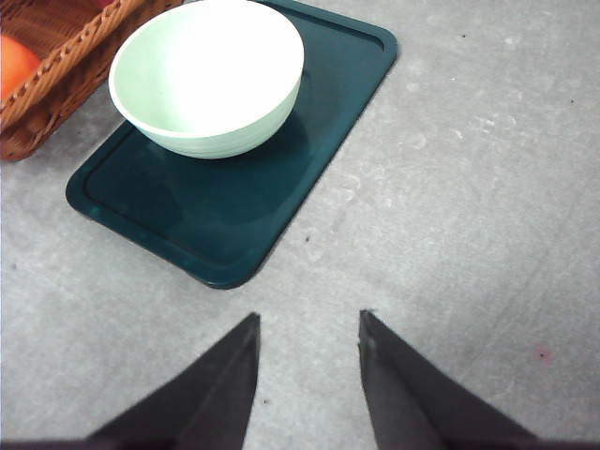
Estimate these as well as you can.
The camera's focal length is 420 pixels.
The tray at (233, 215) is how far from pixel (484, 207)? Use meters.

0.175 metres

How far is pixel (72, 218) from where the picture was taken? Use meters.

0.312 metres

Tell me how far into the scene the tray at (233, 215) sits, measured from the camera. Use meters.

0.301 metres

Pixel (25, 110) from pixel (191, 82), distance? Use meters.

0.117 metres

What distance separates pixel (484, 207) from the camera? Use meters.

0.296 metres

I want the one farther from the camera, pixel (119, 378) or pixel (191, 82).

Pixel (191, 82)

Determine whether pixel (25, 110) is positioned at a distance of less than 0.7 metres from the camera.

Yes

